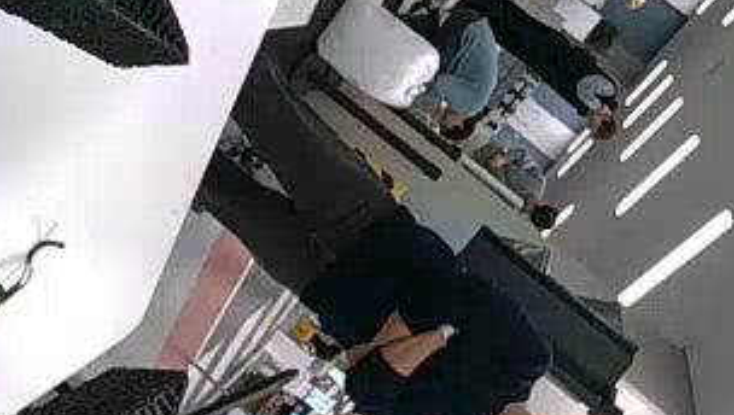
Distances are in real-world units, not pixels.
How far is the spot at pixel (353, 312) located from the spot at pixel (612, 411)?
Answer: 113.5 cm
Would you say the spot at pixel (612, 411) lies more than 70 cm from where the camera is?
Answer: Yes
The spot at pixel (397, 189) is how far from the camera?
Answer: 278.2 cm
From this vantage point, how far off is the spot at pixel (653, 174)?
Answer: 641.2 cm
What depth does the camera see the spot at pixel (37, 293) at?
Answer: 58.1 cm
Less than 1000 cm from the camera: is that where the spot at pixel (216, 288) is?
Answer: Yes
